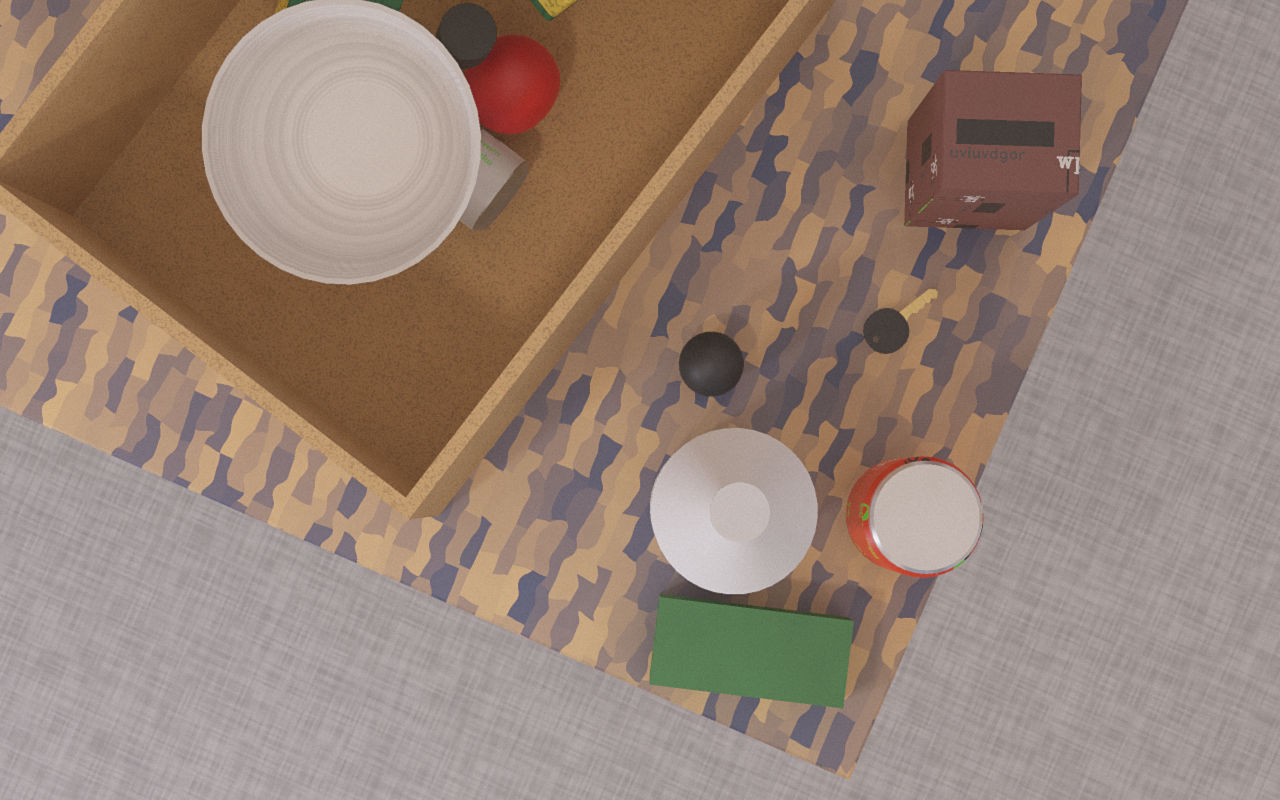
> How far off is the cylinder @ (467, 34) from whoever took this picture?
Relative to the camera, the cylinder @ (467, 34) sits at a depth of 5 ft.
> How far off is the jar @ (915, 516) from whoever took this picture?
Relative to the camera, the jar @ (915, 516) sits at a depth of 5 ft.
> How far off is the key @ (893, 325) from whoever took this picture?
Relative to the camera, the key @ (893, 325) sits at a depth of 5 ft.
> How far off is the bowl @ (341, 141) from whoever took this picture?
Relative to the camera, the bowl @ (341, 141) sits at a depth of 5 ft.
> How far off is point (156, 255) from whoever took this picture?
Relative to the camera, point (156, 255) sits at a depth of 5 ft.
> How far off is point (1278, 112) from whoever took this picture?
Relative to the camera, point (1278, 112) sits at a depth of 8 ft.
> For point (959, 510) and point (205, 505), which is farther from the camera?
Between point (205, 505) and point (959, 510), the one that lies farther from the camera is point (205, 505).
